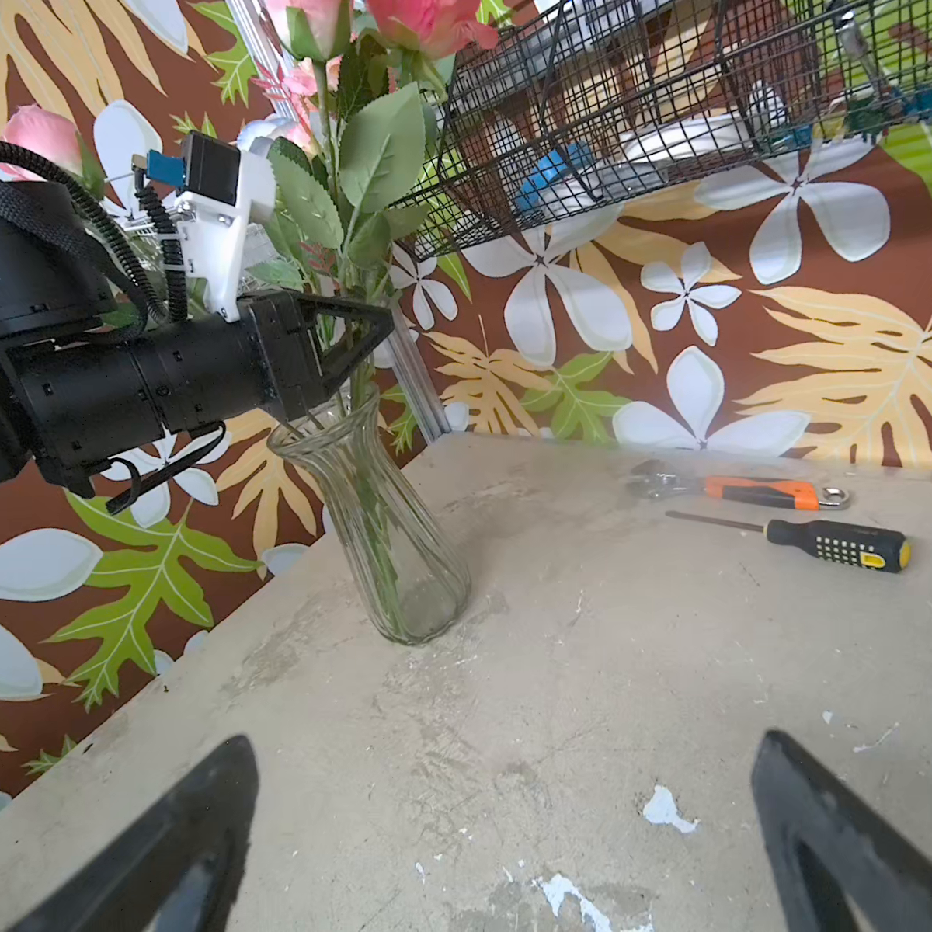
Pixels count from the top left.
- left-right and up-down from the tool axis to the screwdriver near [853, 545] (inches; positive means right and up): +9.8, -5.0
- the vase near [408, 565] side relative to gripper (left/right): left
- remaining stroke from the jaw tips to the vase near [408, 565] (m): 0.314
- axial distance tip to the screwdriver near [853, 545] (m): 0.250
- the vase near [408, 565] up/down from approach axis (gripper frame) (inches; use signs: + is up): -7.6
